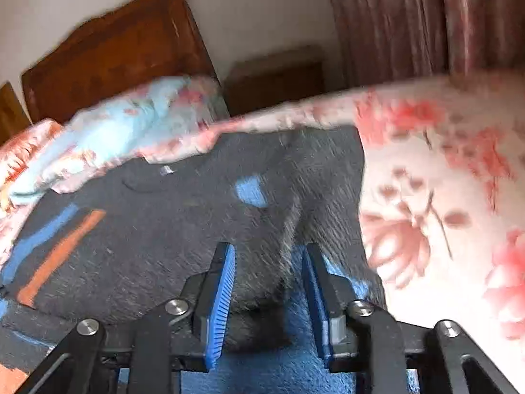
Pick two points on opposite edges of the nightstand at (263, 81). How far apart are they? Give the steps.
Real span ≈ 49.2 cm
Edge pixels: (223, 91), (322, 67)
Span in pixels = √((322 − 223)² + (91 − 67)²) = 102 px
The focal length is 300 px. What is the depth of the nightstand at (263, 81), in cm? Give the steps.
Distance from the camera = focal length × real span / span in pixels = 300 × 49.2 / 102 = 144.7 cm
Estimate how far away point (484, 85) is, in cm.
28.8
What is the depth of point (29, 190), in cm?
80.9
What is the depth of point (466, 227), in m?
0.160
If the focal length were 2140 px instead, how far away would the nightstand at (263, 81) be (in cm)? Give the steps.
Distance from the camera = focal length × real span / span in pixels = 2140 × 49.2 / 102 = 1032.2 cm
